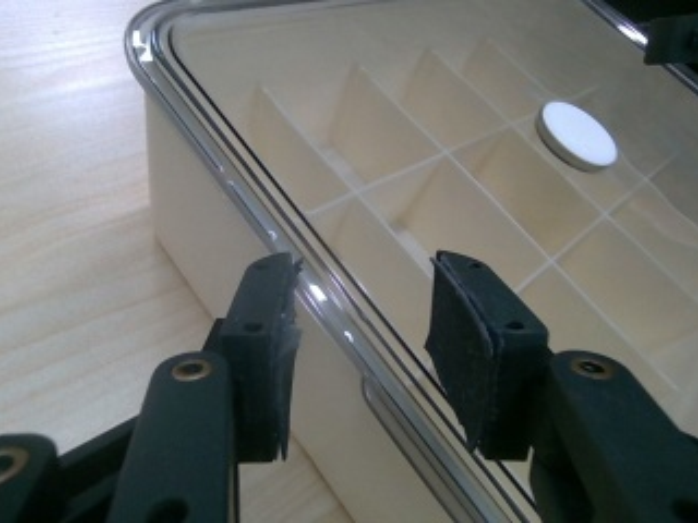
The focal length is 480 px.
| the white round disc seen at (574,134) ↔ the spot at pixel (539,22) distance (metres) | 0.16 |
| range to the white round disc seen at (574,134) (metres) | 0.19 |
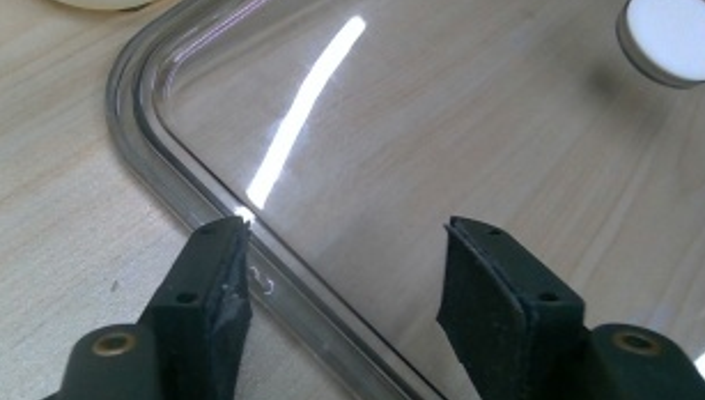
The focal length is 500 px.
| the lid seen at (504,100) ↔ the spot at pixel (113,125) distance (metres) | 0.12 |
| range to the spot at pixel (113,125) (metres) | 0.12 |
